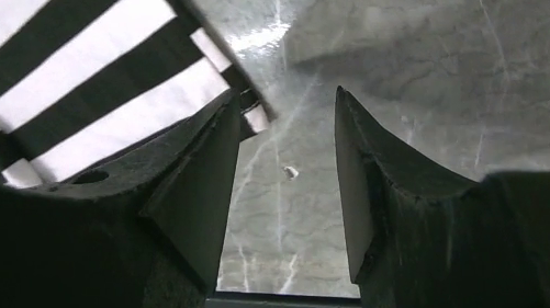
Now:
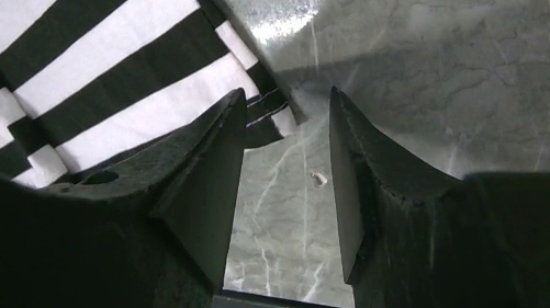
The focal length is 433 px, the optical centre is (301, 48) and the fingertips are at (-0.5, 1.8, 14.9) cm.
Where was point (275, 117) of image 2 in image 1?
[249, 115]
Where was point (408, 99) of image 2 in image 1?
[368, 91]
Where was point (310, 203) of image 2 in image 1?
[283, 196]
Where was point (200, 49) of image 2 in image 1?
[176, 56]
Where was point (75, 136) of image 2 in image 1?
[51, 148]
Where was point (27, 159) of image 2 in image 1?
[2, 174]
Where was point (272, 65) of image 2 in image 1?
[244, 66]
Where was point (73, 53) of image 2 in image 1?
[50, 65]
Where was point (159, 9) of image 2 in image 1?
[137, 19]
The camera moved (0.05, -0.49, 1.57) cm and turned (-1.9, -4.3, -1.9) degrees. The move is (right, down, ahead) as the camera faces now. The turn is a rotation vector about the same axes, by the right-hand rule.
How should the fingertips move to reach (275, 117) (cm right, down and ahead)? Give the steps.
In image 1: (249, 115)
Lens distortion: small
With the camera's turn undone = (249, 115) rotated by (1.9, 4.3, 1.9) degrees = (280, 99)
Parallax in y = 99 − 117 = -18 px
Pixels from centre = 99 − 48 = 51 px
Depth = (focal length × move down − pixels from centre × move ahead) ÷ parallax = (433 × (-0.49) − 51 × 1.57) ÷ (-18) = (-212.17 − 80.07) ÷ (-18) = -292.24 ÷ (-18) = 16.2 cm
Right of the camera = (x − centre x) × depth ÷ focal length = (275 − 301) × 16.2 ÷ 433 = -1.0 cm
Down from the camera = (y − centre y) × depth ÷ focal length = (117 − 48) × 16.2 ÷ 433 = 2.6 cm
Offset = (right, down, depth) − fingertips = (-1.0, 2.6, 16.2) − (-0.5, 1.8, 14.9) = (-0.5, 0.8, 1.3) cm
Between the fingers? maybe
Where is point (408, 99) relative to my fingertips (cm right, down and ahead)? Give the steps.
In image 1: (368, 91)
Lens distortion: small
With the camera's turn undone = (368, 91) rotated by (1.9, 4.3, 1.9) degrees = (400, 80)
Parallax in y = 80 − 99 = -19 px
Pixels from centre = 80 − 48 = 32 px
Depth = (focal length × move down − pixels from centre × move ahead) ÷ parallax = (433 × (-0.49) − 32 × 1.57) ÷ (-19) = (-212.17 − 50.24) ÷ (-19) = -262.41 ÷ (-19) = 13.8 cm
Right of the camera = (x − centre x) × depth ÷ focal length = (408 − 301) × 13.8 ÷ 433 = 3.4 cm
Down from the camera = (y − centre y) × depth ÷ focal length = (99 − 48) × 13.8 ÷ 433 = 1.6 cm
Offset = (right, down, depth) − fingertips = (3.4, 1.6, 13.8) − (-0.5, 1.8, 14.9) = (3.9, -0.2, -1.1) cm
Between the fingers? maybe
